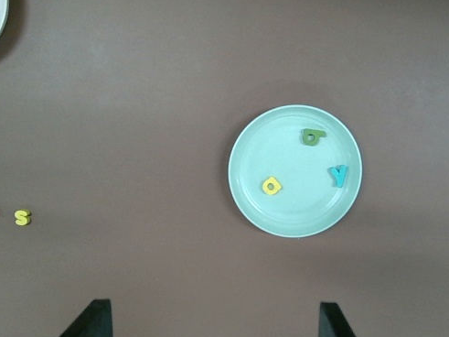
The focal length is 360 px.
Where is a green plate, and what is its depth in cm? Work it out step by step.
Location: (253, 193)
Edges: (228, 171), (362, 171)
Span in pixels = 362 - 228 = 134 px
True span ≈ 20.1 cm
Depth = focal length × true span / span in pixels = 360 × 20.1 / 134 = 54.0 cm
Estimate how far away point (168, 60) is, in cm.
52.5
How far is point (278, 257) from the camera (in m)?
0.57
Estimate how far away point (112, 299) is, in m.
0.59
